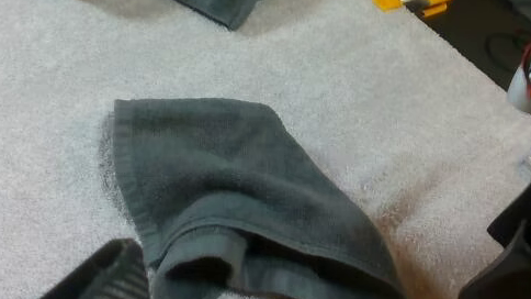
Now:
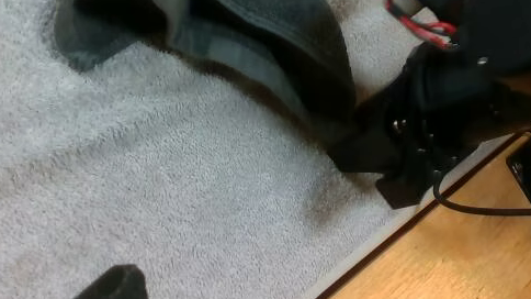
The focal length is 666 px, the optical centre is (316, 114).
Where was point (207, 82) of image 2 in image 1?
out of view
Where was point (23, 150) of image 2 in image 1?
out of view
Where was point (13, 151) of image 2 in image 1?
out of view
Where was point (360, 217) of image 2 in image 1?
out of view
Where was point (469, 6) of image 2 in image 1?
moved
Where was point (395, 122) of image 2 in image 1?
moved
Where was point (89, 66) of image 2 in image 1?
out of view
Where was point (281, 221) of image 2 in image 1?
out of view
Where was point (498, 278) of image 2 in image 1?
out of view
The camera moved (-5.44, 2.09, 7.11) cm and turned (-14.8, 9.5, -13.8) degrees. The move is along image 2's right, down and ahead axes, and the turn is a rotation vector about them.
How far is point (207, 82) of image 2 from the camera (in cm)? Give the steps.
In image 1: out of view, so can't triangulate
Estimated depth ~ 43.2 cm
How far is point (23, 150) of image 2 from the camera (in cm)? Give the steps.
In image 1: out of view, so can't triangulate
Estimated depth ~ 35.2 cm
